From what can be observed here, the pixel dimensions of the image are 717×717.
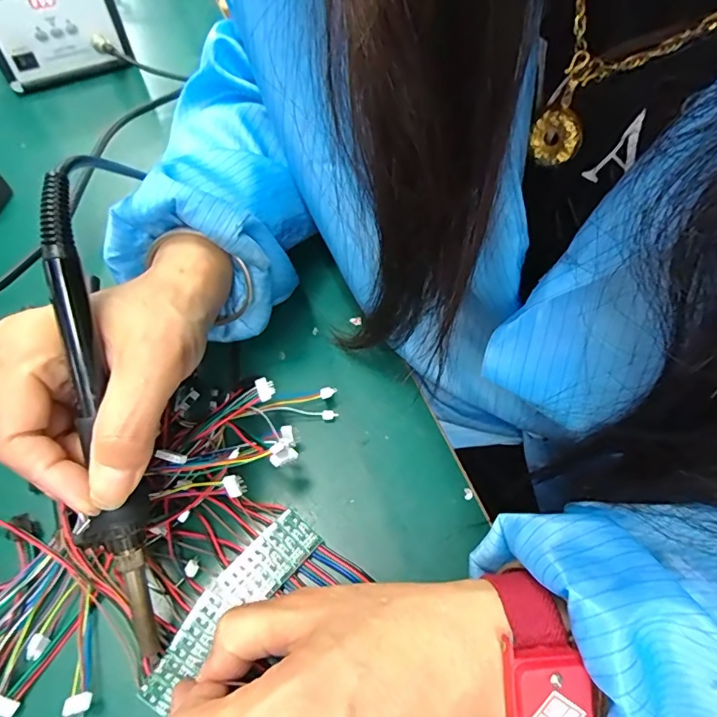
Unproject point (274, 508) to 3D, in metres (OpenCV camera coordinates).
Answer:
(-0.045, 0.080, 0.262)

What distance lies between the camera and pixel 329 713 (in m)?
0.153

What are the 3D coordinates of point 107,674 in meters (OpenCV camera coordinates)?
(-0.114, 0.143, 0.222)

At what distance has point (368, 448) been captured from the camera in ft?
0.926

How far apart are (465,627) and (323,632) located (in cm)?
5.3

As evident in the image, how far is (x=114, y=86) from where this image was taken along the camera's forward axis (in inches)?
21.99

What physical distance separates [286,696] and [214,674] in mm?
57

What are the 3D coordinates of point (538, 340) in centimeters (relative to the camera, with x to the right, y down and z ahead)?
(7.3, -0.7, 19.7)

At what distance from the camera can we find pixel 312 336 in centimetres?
32.9

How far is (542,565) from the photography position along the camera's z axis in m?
0.177

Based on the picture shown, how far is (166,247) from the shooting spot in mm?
256

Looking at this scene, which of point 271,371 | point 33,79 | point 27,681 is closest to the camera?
point 27,681

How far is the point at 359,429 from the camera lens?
288 millimetres

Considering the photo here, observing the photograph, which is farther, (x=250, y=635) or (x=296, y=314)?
(x=296, y=314)

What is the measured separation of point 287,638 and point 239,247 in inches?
7.02

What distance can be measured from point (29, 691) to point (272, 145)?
0.316 meters

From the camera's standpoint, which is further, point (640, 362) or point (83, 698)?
point (83, 698)

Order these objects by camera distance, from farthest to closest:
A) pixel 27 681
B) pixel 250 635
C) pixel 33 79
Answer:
pixel 33 79
pixel 27 681
pixel 250 635

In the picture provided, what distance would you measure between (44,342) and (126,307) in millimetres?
33

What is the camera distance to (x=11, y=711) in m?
0.210

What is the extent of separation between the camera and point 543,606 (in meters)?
0.184

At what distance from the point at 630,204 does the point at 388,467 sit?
180mm
